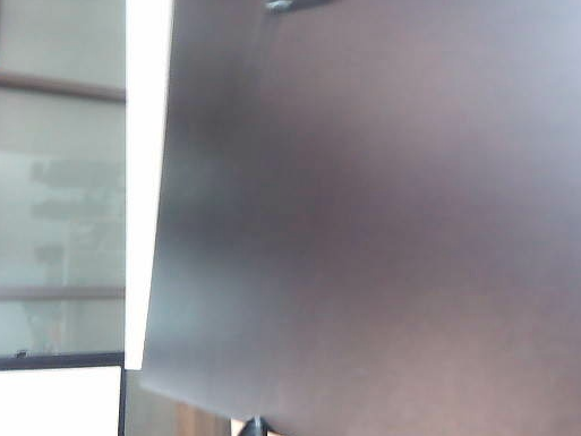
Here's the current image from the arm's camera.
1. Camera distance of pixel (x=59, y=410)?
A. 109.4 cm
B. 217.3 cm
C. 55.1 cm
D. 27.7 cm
A
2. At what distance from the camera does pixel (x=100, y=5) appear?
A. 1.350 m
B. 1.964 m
B
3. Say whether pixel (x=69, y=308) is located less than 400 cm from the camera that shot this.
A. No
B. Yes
B
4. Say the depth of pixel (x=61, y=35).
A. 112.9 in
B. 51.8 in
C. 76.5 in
C
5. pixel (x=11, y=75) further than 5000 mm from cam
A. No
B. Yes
A
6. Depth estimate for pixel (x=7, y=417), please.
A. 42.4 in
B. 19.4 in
A
